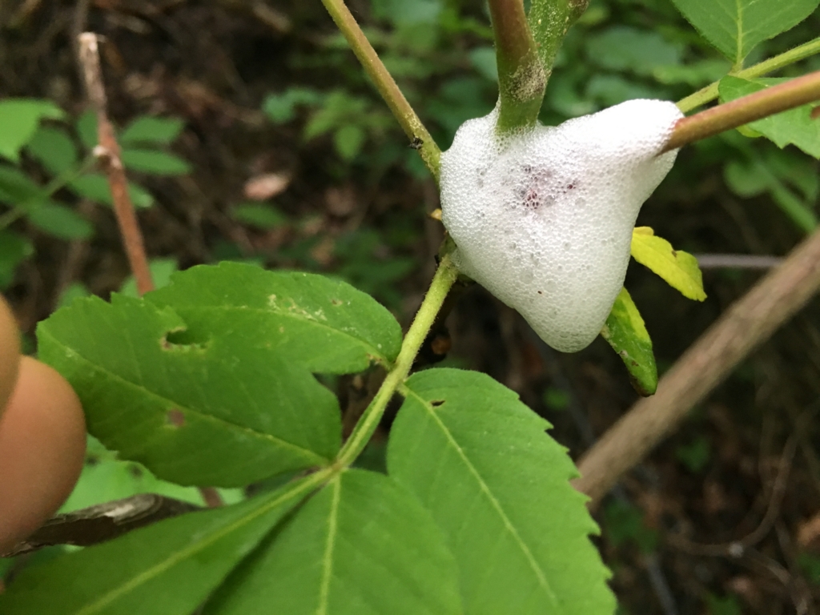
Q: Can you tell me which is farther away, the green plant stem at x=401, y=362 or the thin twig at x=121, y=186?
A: Of the green plant stem at x=401, y=362 and the thin twig at x=121, y=186, the camera is farther from the thin twig.
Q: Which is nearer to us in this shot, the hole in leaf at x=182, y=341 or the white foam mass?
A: Comparing the hole in leaf at x=182, y=341 with the white foam mass, the nearer to the camera is the hole in leaf.
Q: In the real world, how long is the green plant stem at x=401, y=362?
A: Lengthwise, the green plant stem at x=401, y=362 comes in at around 0.032 meters.
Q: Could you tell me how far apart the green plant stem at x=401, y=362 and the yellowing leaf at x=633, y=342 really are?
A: The segment joining the green plant stem at x=401, y=362 and the yellowing leaf at x=633, y=342 has a length of 0.034 meters.
